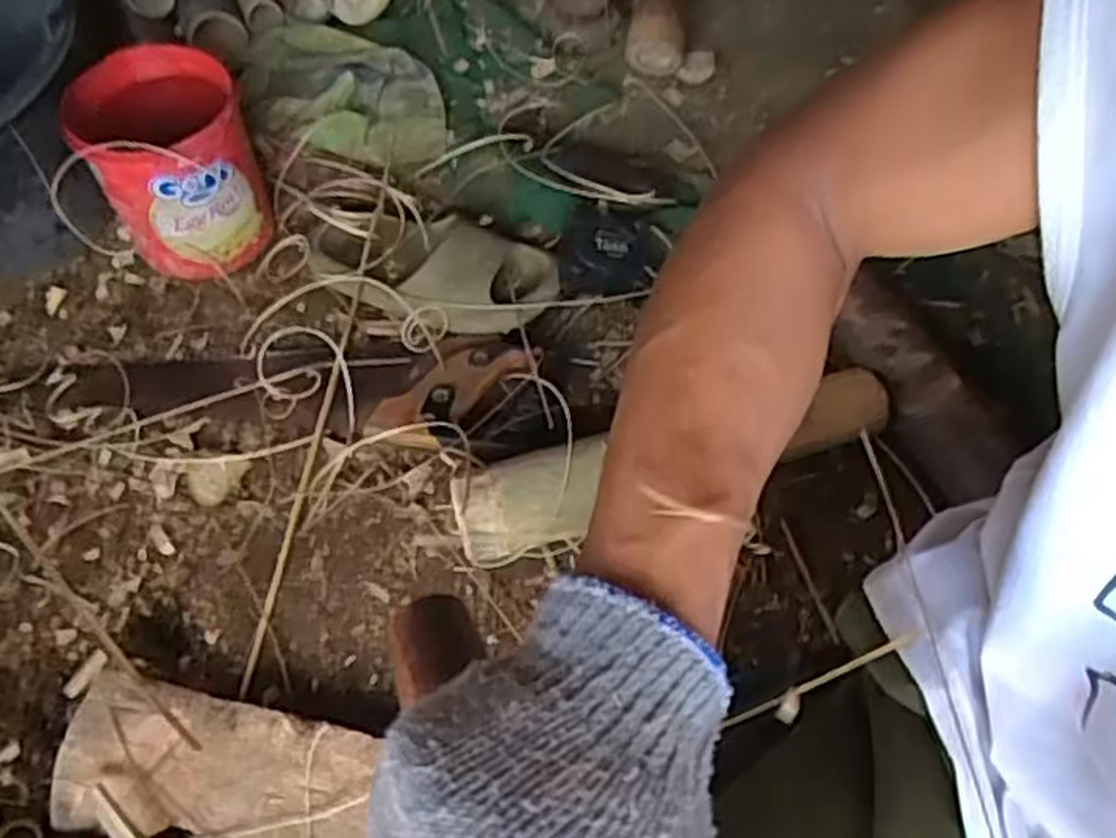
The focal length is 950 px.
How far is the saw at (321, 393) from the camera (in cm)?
84.1
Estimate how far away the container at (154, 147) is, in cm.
87.3
